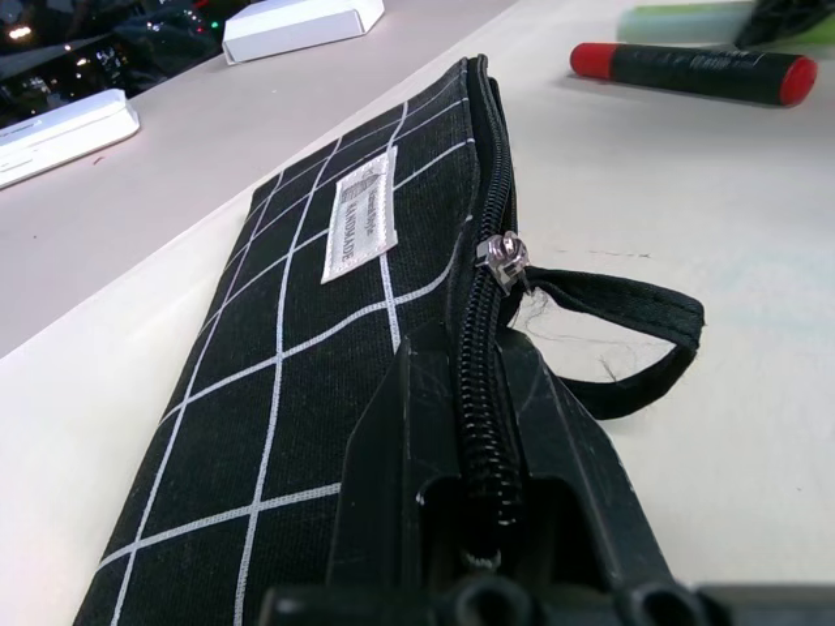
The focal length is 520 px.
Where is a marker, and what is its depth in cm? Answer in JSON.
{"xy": [752, 77], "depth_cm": 22.2}
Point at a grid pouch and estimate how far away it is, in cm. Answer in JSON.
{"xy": [381, 238], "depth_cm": 14.3}
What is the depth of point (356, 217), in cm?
16.0
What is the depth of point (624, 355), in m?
0.14
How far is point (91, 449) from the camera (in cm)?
16.4
